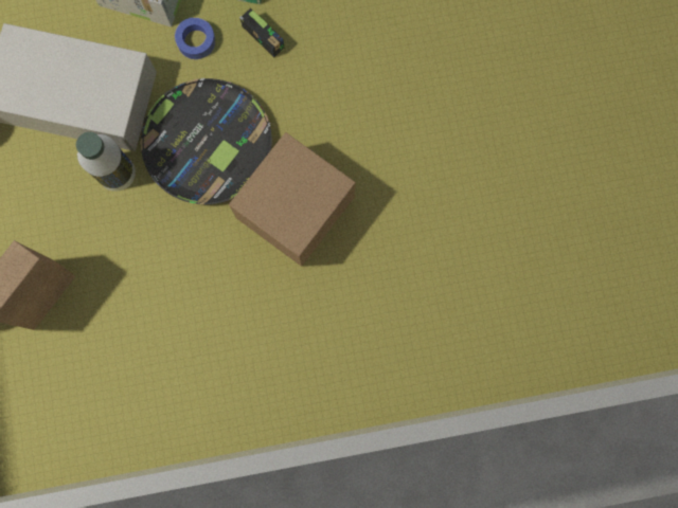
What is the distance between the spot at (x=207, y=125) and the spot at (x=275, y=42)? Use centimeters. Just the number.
14
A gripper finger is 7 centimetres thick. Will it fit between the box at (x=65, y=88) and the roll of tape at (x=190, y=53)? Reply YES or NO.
NO.
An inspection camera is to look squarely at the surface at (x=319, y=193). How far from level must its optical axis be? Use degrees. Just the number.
90
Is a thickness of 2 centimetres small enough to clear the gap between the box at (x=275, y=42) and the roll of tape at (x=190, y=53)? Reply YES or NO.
YES.
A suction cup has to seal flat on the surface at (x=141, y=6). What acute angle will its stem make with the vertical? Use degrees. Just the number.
90
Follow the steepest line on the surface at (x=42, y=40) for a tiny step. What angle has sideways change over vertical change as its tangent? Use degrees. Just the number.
90
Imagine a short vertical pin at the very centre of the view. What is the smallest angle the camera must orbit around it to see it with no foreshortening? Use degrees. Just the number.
80
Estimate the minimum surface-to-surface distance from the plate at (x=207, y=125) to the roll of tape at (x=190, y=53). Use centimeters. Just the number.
3
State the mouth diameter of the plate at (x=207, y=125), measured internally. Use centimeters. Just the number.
17
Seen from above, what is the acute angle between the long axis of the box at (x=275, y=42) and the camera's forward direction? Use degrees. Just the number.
47
